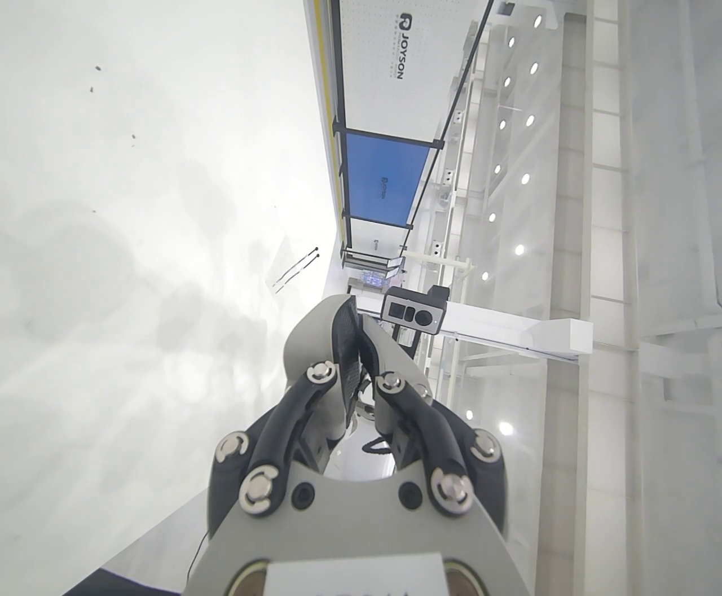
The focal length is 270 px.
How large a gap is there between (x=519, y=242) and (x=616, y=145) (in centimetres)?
177.6

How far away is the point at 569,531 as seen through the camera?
293.3cm

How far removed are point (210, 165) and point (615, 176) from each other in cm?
544.6

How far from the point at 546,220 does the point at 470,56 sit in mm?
3480

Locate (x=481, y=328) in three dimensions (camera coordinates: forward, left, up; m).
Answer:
(4.075, -1.987, -0.212)

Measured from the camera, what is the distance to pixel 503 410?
4283 mm

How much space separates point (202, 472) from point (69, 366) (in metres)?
0.225

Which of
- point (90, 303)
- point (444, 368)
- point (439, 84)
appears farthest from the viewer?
point (444, 368)

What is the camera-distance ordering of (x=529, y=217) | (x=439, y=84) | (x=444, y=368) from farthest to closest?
1. (x=444, y=368)
2. (x=529, y=217)
3. (x=439, y=84)

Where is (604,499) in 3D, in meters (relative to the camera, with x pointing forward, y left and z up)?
(2.648, -2.666, -2.001)

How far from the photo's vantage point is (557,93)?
4.397 metres

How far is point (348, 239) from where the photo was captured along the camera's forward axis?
374.0 centimetres

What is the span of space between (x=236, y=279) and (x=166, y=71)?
174mm

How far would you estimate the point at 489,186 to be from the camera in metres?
5.704

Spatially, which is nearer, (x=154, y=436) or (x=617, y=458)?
(x=154, y=436)

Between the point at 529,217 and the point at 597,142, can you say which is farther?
the point at 529,217

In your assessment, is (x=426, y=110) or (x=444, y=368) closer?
(x=426, y=110)

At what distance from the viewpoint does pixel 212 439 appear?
0.990 feet

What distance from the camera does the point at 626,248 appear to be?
343.1 centimetres

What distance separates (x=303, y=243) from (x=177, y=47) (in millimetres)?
340

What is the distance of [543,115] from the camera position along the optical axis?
4.659 meters

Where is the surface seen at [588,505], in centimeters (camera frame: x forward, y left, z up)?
(263.5, -247.0, -204.8)

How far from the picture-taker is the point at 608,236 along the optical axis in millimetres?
3479
